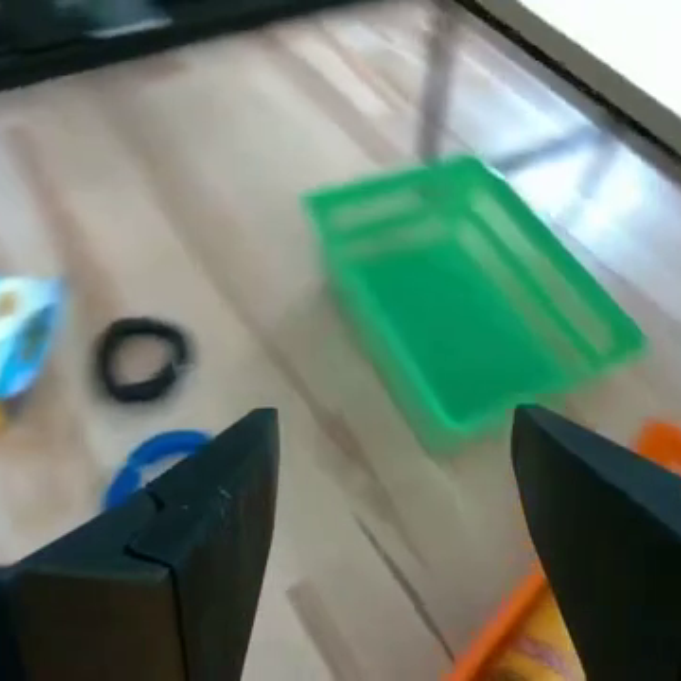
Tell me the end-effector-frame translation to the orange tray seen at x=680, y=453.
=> Right by 12.7 cm, down by 7.9 cm and forward by 12.7 cm.
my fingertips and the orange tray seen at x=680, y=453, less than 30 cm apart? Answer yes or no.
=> Yes.
